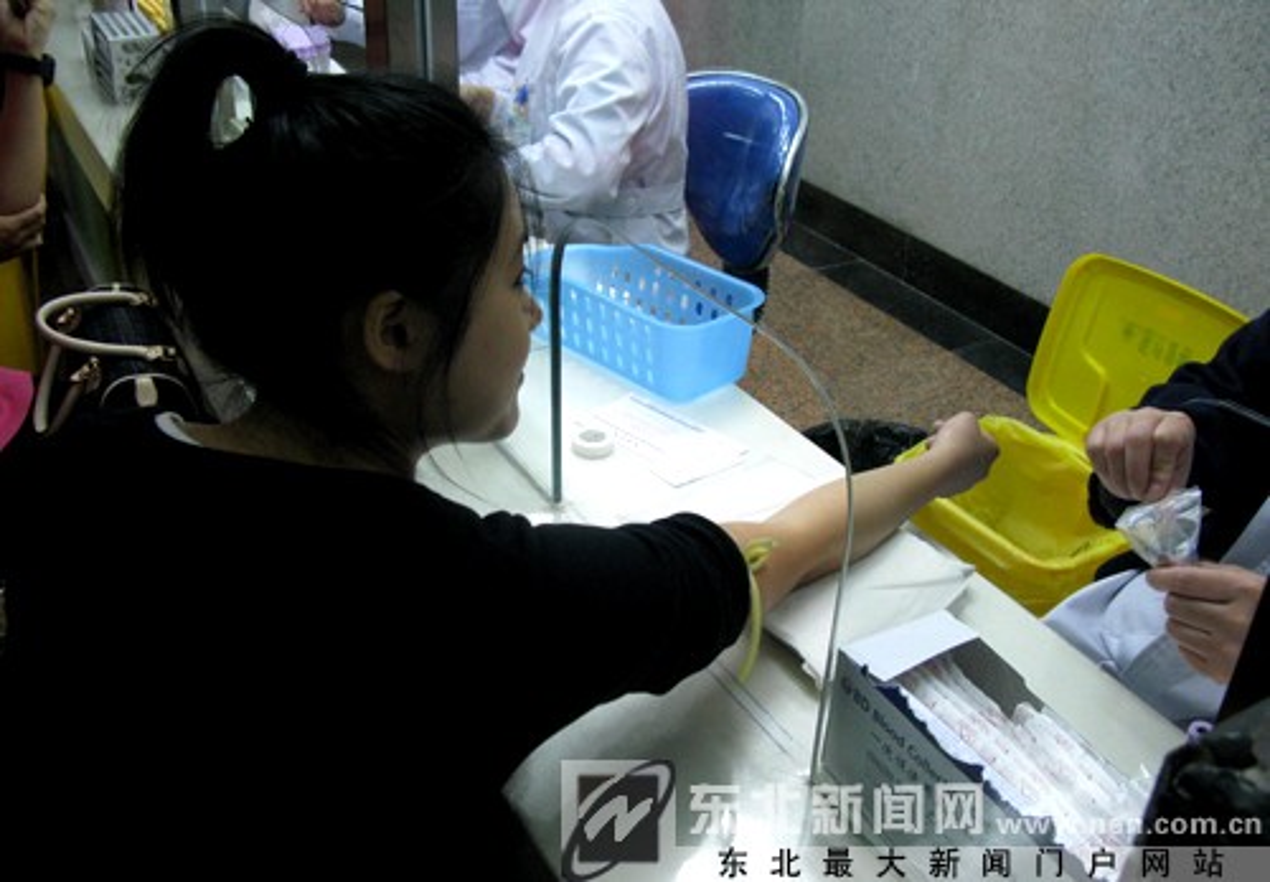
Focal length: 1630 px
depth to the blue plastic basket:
210 cm.
